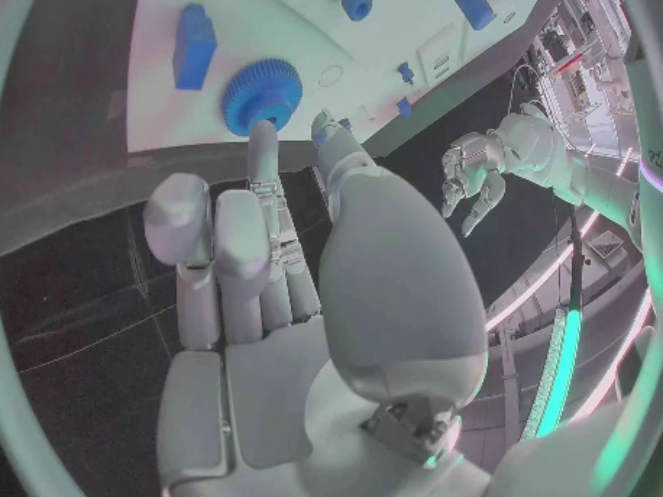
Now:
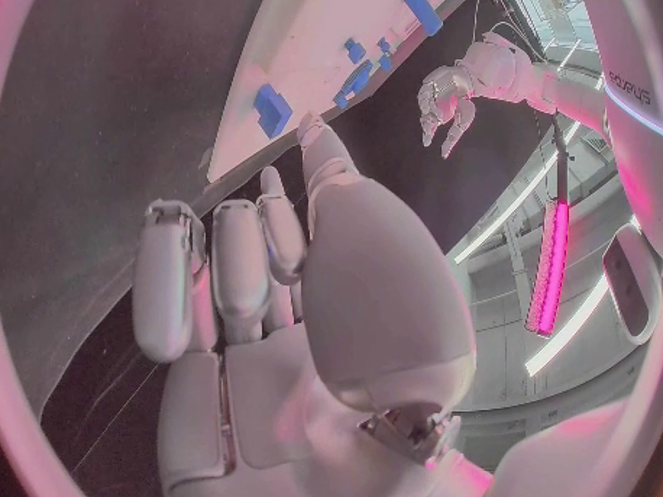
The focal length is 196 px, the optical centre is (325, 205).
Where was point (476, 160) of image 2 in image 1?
[483, 253]
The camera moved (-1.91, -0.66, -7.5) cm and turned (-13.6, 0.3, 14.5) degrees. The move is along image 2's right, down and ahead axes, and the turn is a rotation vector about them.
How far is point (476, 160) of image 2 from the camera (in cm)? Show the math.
In image 1: (483, 253)
Lens distortion: too large to triangulate
Depth ≈ 106.8 cm
